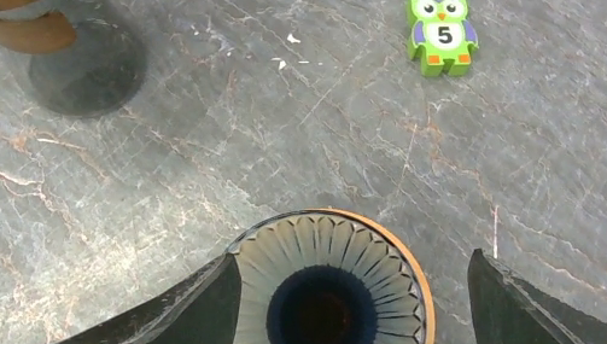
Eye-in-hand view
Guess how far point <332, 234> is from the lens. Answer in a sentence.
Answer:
Point <332, 234> sits about 11.0 inches away.
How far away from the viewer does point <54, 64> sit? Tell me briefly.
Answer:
Depth: 14.4 inches.
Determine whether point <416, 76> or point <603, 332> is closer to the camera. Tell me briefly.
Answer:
Looks like point <603, 332>.
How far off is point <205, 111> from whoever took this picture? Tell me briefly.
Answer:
16.1 inches from the camera.
